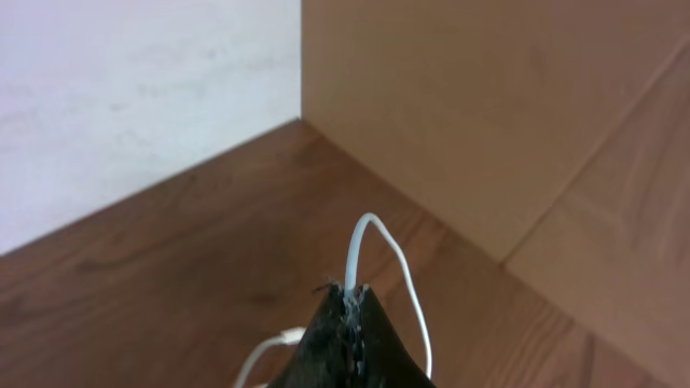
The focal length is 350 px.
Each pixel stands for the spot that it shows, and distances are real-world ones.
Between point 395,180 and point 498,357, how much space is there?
273 millimetres

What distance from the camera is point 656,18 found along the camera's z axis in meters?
0.27

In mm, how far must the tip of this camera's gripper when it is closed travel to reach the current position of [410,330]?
335

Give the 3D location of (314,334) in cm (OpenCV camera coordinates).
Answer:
(-0.6, 2.8, 7.0)

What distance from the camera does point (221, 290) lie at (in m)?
0.40

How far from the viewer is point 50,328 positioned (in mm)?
350

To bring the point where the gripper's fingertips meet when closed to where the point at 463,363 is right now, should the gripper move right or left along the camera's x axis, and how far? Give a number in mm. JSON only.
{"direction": "right", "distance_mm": 132}

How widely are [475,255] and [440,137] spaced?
0.564ft

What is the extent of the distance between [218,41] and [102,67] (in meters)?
0.14

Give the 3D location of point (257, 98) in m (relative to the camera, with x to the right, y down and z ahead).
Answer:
(-0.133, -0.147, 0.549)

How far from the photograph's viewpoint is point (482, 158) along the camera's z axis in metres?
0.42

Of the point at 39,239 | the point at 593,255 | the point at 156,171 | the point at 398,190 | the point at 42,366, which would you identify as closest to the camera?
the point at 42,366

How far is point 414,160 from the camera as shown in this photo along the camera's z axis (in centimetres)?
50.0

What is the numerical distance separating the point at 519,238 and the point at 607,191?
0.12m

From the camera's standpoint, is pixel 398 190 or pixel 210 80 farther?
pixel 398 190

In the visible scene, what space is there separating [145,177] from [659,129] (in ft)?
1.88

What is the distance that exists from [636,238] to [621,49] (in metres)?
0.19

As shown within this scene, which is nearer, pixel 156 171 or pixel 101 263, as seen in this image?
pixel 101 263

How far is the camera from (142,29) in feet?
1.23

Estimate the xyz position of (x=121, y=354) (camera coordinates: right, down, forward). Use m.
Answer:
(-0.218, 0.160, 0.342)

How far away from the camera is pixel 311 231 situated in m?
0.47

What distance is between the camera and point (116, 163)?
1.436 feet

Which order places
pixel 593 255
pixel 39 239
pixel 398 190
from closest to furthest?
pixel 593 255
pixel 39 239
pixel 398 190

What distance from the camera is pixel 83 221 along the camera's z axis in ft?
1.44

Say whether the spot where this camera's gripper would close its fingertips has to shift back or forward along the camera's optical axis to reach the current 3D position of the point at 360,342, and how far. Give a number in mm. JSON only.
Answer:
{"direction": "back", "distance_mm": 27}

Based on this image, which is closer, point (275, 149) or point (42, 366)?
point (42, 366)

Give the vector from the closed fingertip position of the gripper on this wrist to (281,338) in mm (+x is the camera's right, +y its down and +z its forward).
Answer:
(-63, 121, 275)
